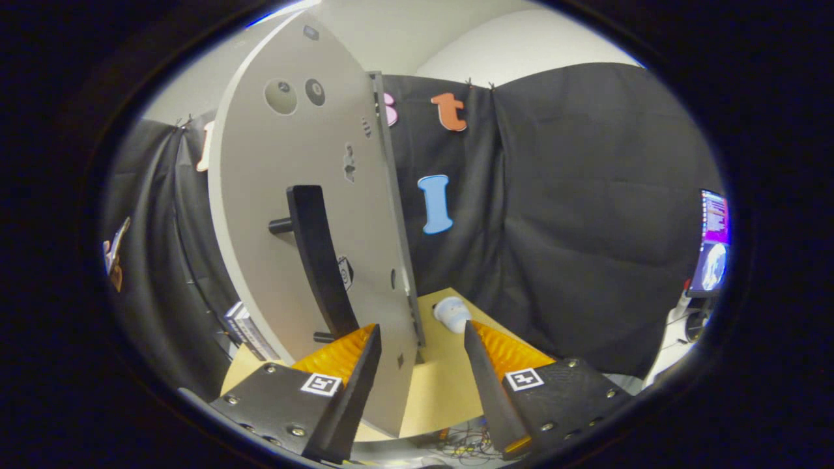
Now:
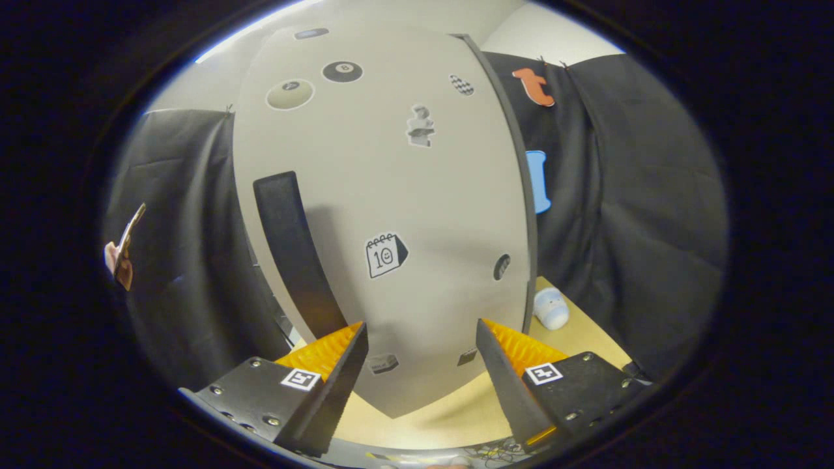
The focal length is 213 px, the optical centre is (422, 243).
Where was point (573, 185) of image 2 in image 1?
[475, 204]
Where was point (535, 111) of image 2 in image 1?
[444, 136]
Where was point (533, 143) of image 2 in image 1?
[437, 168]
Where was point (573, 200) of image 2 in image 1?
[476, 218]
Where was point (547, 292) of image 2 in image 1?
[448, 300]
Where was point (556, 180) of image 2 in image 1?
[458, 201]
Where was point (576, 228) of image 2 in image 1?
[479, 243]
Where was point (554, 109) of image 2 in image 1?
[465, 133]
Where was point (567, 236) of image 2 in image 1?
[471, 250]
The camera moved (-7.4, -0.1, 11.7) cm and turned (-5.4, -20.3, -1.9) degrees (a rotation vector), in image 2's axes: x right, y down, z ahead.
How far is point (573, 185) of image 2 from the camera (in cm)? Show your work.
In image 1: (475, 204)
Lens distortion: too large to triangulate
Estimated depth ~ 88.2 cm
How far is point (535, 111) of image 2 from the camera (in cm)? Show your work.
In image 1: (444, 136)
Lens distortion: too large to triangulate
Estimated depth ~ 74.8 cm
